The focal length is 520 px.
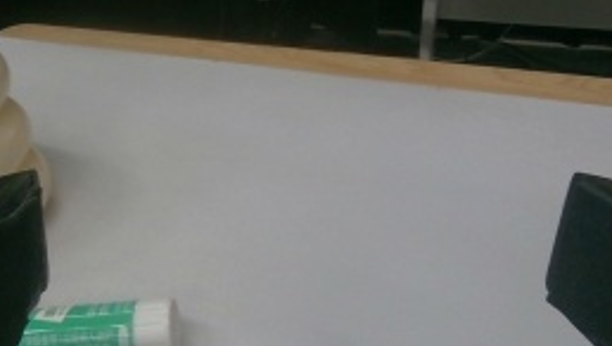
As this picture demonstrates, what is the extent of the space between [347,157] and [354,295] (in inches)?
4.50

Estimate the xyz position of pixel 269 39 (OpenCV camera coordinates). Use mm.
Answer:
(-141, -506, 1934)

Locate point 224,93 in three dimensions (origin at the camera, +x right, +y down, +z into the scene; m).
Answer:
(-0.067, -0.065, 0.414)

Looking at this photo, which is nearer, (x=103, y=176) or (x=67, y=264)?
(x=67, y=264)

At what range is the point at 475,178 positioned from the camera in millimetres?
306

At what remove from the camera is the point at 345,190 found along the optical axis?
11.77 inches

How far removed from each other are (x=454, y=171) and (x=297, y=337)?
149mm

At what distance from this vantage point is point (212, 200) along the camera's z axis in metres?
0.295

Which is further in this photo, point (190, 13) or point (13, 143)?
point (190, 13)

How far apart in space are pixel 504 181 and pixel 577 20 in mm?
1503

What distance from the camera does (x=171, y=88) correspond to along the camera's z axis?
0.428 m

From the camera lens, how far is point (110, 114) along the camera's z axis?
0.390m

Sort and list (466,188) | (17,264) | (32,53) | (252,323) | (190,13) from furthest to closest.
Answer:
(190,13) → (32,53) → (466,188) → (252,323) → (17,264)

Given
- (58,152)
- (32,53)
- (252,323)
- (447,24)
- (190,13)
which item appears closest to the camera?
(252,323)

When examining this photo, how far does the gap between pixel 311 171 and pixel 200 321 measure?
0.125 meters

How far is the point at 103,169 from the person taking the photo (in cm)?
32.5

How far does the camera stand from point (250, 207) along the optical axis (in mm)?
289

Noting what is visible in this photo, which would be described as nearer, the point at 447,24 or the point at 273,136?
the point at 273,136

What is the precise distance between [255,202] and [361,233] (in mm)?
64

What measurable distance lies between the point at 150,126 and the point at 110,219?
10.9 centimetres

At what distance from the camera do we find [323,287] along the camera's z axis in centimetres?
23.8

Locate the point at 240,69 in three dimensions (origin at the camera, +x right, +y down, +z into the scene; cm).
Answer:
(-5.8, -9.2, 45.3)

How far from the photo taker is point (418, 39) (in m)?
1.830
